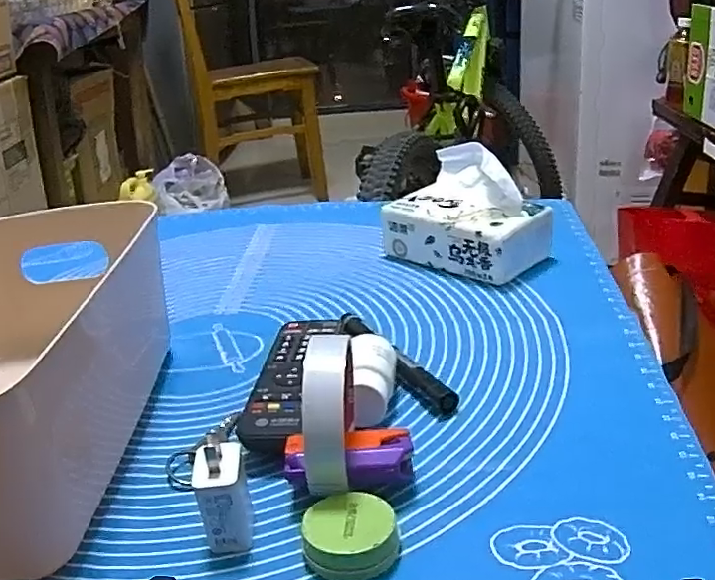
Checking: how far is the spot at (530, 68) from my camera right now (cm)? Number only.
198
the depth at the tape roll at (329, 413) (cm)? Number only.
36
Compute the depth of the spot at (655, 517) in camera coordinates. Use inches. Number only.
14
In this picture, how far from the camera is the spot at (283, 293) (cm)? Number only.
65
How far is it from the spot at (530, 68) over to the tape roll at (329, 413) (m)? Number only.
1.82
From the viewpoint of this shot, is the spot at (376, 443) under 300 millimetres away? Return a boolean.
false
